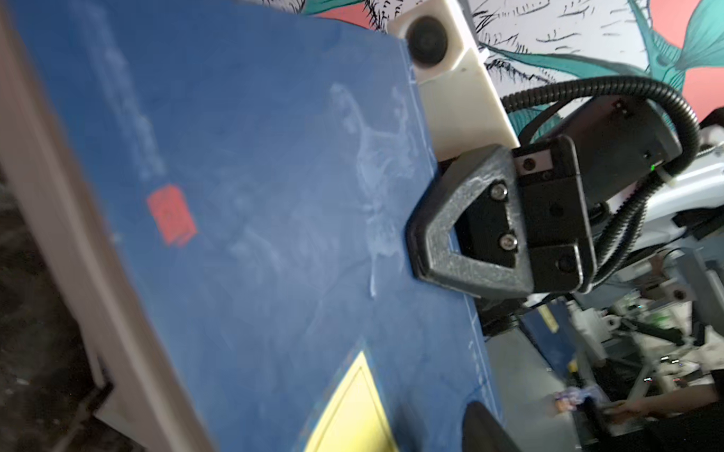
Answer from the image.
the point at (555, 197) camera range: 6.5 in.
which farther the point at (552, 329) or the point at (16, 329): The point at (552, 329).
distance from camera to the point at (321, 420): 2.6 in.
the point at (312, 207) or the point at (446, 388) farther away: The point at (446, 388).
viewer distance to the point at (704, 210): 13.6 in.
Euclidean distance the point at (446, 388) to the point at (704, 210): 15.2 in.
